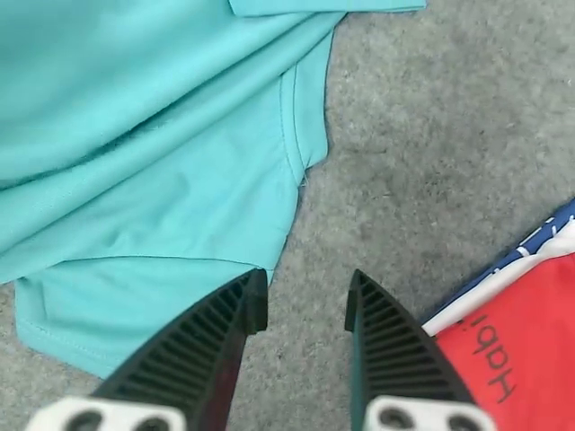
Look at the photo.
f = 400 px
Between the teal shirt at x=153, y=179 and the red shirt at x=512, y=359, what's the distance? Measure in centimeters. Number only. 22.6
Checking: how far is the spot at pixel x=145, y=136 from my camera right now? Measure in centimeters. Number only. 22.0
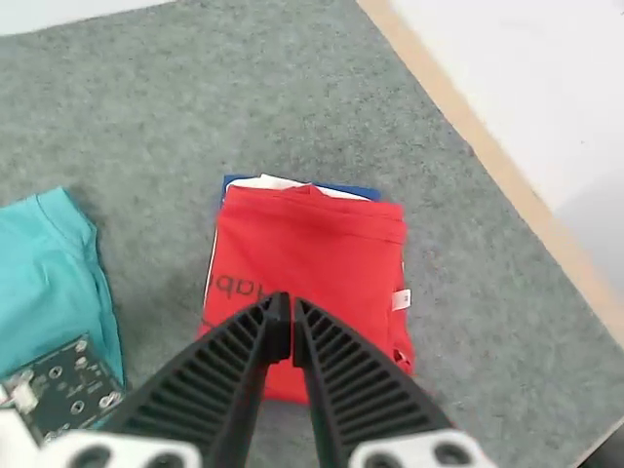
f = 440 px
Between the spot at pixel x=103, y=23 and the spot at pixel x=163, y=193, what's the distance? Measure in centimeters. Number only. 21.4
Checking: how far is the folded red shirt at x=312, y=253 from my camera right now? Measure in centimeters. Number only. 34.7
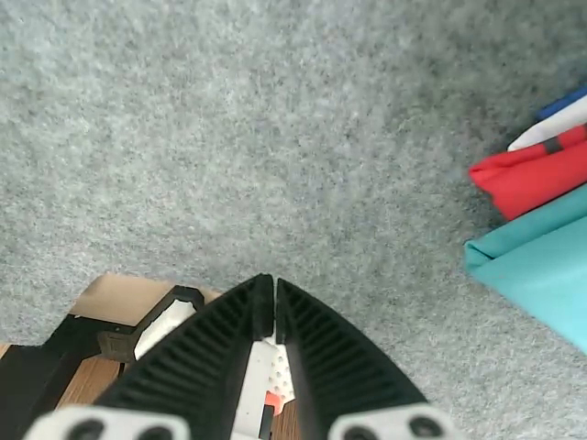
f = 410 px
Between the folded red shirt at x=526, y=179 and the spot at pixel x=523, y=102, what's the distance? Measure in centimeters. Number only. 2.8
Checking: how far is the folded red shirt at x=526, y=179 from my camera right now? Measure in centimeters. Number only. 13.7
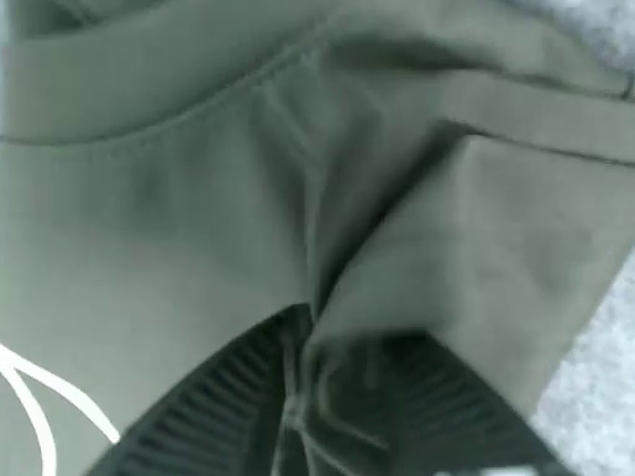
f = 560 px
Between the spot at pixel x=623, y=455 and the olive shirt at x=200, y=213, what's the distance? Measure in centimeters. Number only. 13.1
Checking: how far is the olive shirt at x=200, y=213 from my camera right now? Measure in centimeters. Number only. 12.6
